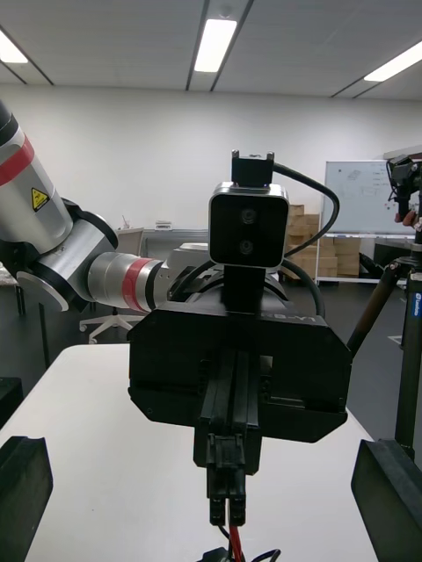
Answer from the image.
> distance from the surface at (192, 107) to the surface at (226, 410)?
They're about 533.9 centimeters apart.
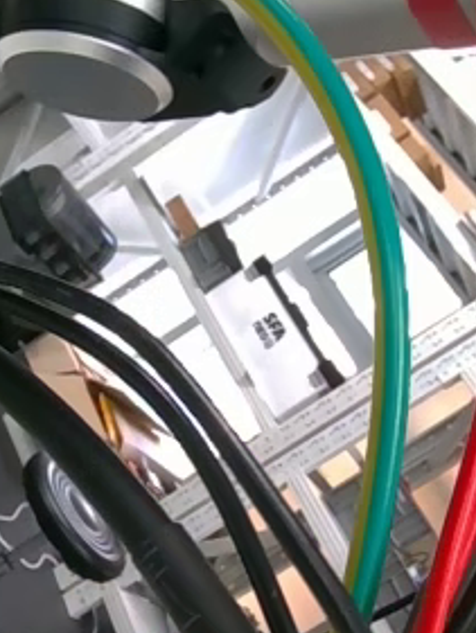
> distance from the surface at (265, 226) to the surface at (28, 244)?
They're about 144.5 centimeters apart.
